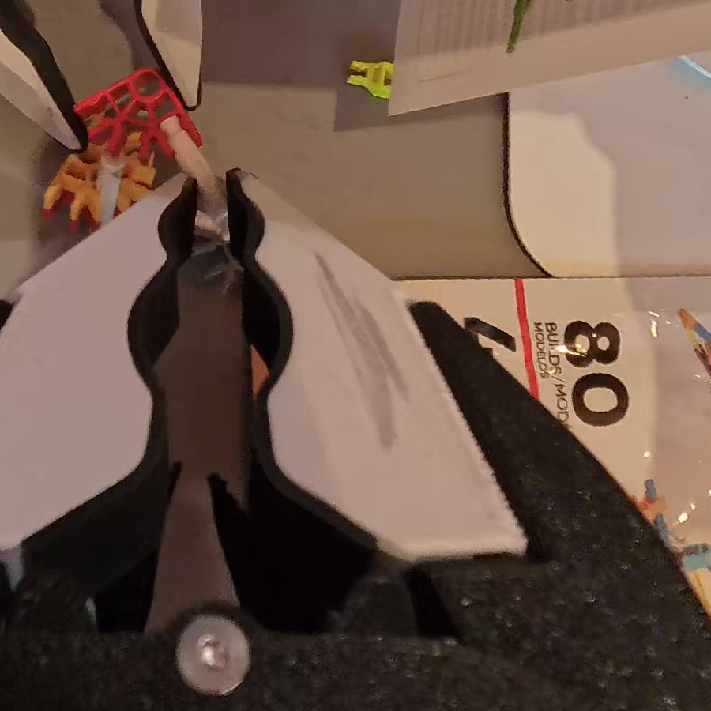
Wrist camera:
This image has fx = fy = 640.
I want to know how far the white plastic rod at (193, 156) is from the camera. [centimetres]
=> Approx. 13.6 centimetres
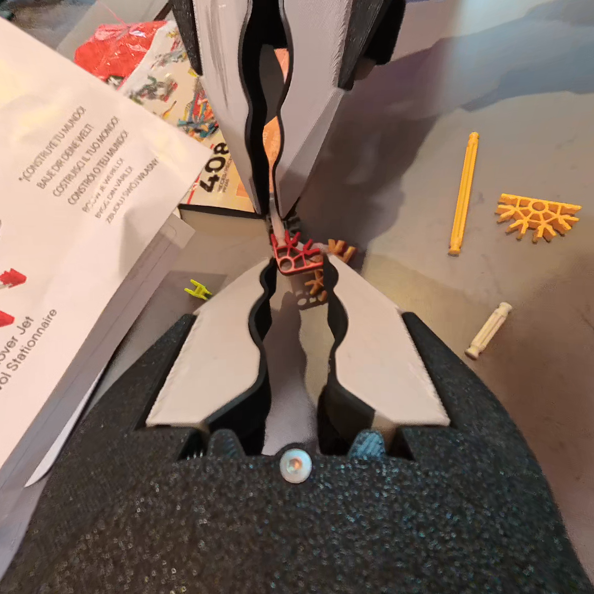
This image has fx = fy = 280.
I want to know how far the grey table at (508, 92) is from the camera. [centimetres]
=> Approx. 18.3 centimetres
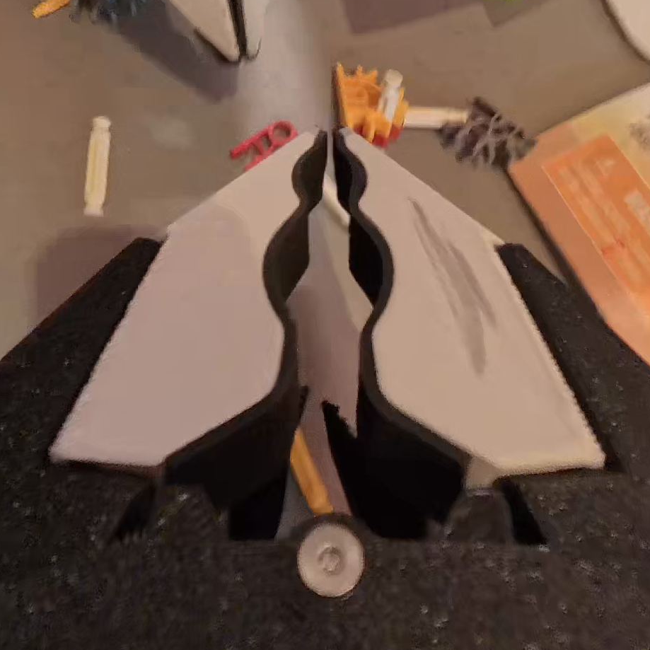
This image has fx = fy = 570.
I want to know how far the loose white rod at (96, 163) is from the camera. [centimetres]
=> Approx. 17.8 centimetres
